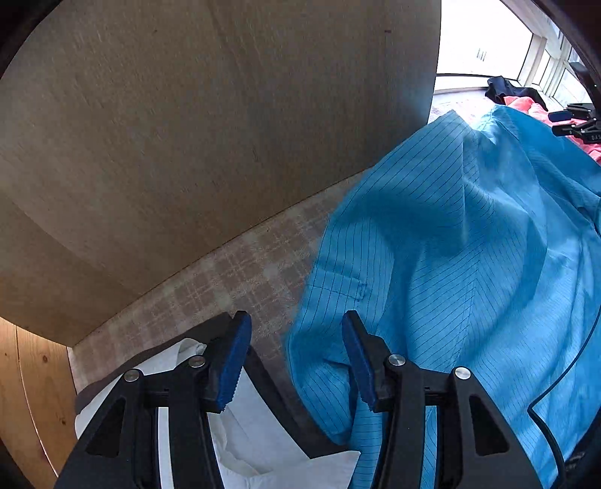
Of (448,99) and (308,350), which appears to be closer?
(308,350)

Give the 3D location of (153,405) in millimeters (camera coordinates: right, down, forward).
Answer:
(-54, 57, 60)

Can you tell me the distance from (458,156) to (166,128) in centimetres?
19.9

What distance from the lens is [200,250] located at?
0.682ft

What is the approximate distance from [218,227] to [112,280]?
0.122m

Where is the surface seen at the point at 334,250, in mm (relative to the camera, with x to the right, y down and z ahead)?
(23, -2, 148)

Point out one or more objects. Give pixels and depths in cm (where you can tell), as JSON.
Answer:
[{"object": "checked mat", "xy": [240, 278], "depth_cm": 21.1}, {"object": "brown wooden panel", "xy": [207, 113], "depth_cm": 11.2}, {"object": "blue pinstriped garment", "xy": [451, 245]}]

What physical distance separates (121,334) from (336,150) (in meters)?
0.299

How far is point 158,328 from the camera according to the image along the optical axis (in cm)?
19.7

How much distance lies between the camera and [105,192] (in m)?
0.110

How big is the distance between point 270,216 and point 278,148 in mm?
75

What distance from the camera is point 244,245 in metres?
0.223

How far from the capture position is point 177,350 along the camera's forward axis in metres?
0.132

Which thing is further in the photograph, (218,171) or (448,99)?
(448,99)

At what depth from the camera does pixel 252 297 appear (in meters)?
0.204

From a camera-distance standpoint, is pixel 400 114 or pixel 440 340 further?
pixel 400 114

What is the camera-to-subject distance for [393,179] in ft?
0.468

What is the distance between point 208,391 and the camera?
6.4cm
